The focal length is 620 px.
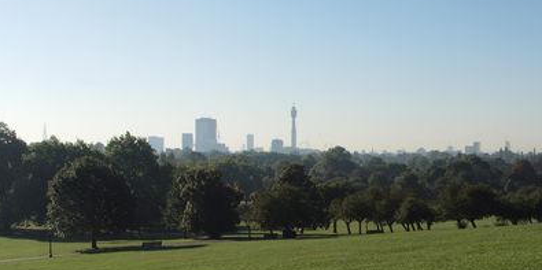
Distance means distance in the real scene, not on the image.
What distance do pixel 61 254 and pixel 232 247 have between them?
24.1 metres

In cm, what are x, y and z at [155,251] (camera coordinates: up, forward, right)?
(-1217, 6547, -1182)

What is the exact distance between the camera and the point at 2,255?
75064 mm

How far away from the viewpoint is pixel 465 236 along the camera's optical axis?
3772 cm

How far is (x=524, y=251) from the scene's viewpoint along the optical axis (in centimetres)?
2557

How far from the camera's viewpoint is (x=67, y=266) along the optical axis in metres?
51.3

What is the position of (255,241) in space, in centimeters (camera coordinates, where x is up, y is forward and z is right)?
(-1238, 7149, -167)

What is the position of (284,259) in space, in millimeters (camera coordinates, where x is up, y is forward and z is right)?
(-7167, 35261, 807)

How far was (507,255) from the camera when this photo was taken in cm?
2489

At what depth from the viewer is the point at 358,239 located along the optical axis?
1927 inches

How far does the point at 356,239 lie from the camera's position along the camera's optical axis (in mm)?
49823

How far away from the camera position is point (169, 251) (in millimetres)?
61803

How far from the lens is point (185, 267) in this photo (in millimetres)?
37453
